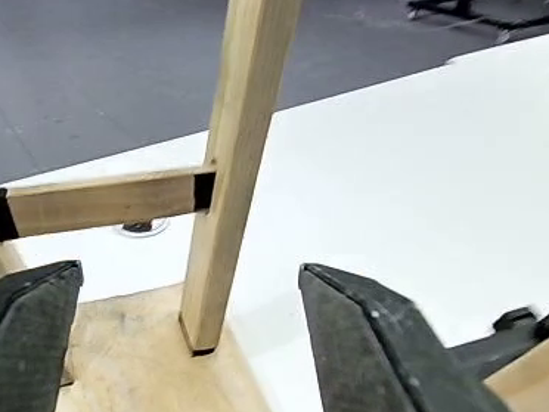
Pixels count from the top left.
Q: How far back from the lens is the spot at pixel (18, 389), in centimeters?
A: 6.2
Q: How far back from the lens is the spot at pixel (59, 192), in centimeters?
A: 17.7
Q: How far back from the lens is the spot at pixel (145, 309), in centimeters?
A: 29.6
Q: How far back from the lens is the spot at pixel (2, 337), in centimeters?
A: 5.9
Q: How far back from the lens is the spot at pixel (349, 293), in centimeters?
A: 7.8
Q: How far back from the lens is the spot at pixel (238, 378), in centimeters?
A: 25.7
